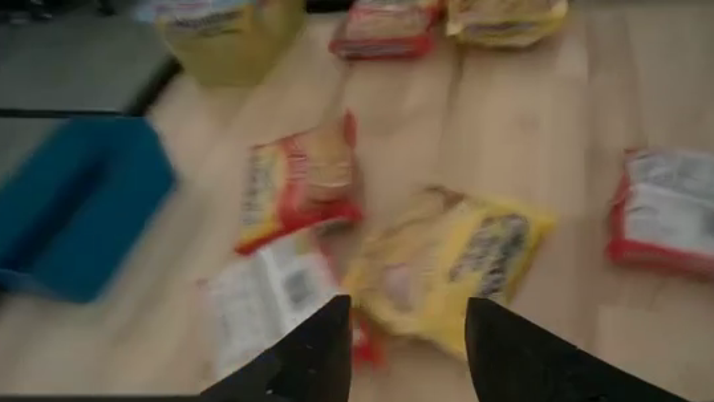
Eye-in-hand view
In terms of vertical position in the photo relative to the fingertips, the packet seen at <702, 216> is further up.
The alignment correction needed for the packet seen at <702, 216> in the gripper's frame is 22.0 centimeters to the right and 2.9 centimeters down.
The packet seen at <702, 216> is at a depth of 29.8 centimeters.
